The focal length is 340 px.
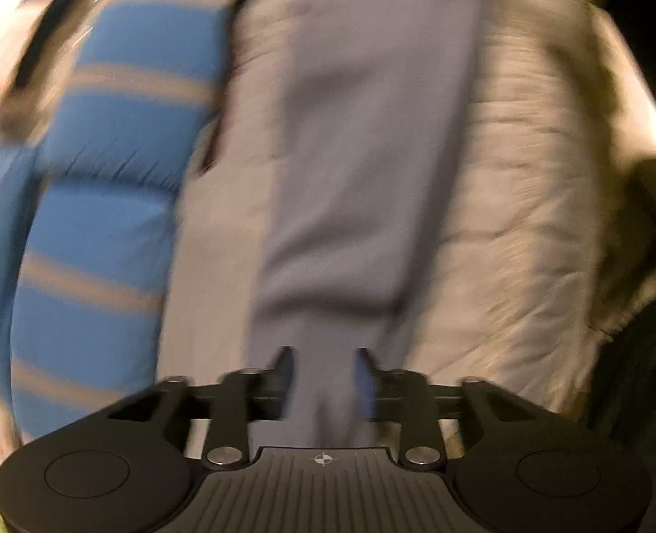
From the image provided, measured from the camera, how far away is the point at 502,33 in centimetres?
15.9

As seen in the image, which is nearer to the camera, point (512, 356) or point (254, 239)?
point (512, 356)

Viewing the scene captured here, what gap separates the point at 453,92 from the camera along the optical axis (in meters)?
0.167

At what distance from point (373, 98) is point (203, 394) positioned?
200 mm

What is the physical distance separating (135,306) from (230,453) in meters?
0.559

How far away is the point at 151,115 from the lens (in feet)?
1.596

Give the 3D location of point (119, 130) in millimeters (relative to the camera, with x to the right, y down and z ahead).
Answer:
(-361, -241, 470)

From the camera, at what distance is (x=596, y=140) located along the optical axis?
14.6cm

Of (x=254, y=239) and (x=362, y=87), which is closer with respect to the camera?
(x=362, y=87)

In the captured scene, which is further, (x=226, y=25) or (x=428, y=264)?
(x=226, y=25)

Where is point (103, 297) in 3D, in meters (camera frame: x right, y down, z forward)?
(-0.389, 0.051, 0.487)

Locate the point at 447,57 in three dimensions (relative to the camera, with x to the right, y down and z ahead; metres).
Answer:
(0.075, -0.132, 0.172)

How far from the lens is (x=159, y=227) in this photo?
0.526 metres

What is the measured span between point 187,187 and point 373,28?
422 mm

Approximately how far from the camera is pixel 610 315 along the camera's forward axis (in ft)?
0.591

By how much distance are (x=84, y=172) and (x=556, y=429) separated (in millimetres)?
676

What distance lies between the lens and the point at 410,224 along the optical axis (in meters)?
0.181

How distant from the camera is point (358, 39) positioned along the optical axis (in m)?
0.217

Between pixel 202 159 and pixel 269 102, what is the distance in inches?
6.98

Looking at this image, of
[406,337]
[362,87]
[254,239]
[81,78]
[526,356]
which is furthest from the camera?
[81,78]

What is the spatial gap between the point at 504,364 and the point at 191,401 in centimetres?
15.0

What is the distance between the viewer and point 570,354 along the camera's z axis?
0.162 metres

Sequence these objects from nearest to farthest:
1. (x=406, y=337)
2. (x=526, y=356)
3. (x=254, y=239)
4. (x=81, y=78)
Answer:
(x=526, y=356)
(x=406, y=337)
(x=254, y=239)
(x=81, y=78)
